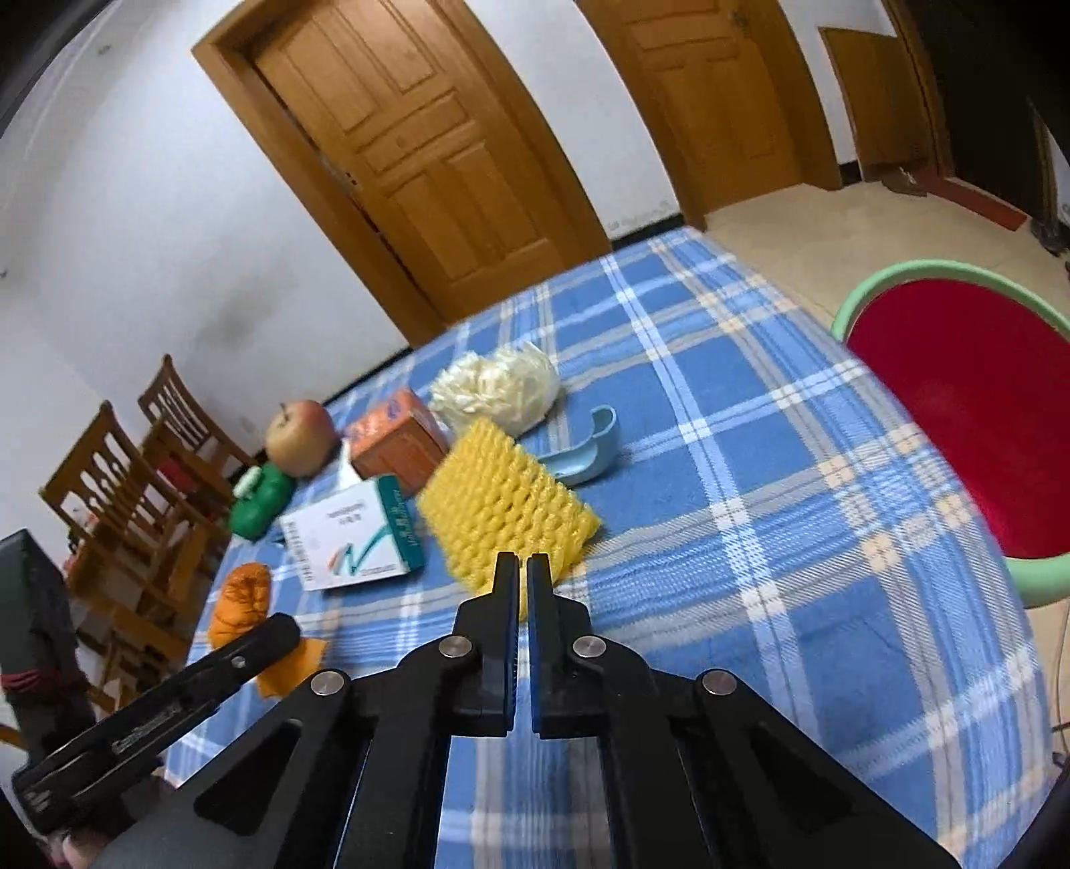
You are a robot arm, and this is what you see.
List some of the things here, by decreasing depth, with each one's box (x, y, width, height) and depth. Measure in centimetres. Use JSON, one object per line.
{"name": "wooden chair", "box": [138, 354, 116, 121], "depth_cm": 149.1}
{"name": "green plastic bottle", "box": [228, 463, 68, 78], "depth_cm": 31.8}
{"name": "orange cardboard box", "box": [346, 388, 103, 109], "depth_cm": 22.1}
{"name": "blue plastic hook", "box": [538, 405, 82, 82], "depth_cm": 18.0}
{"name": "yellow textured sponge", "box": [417, 418, 183, 176], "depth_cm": 16.7}

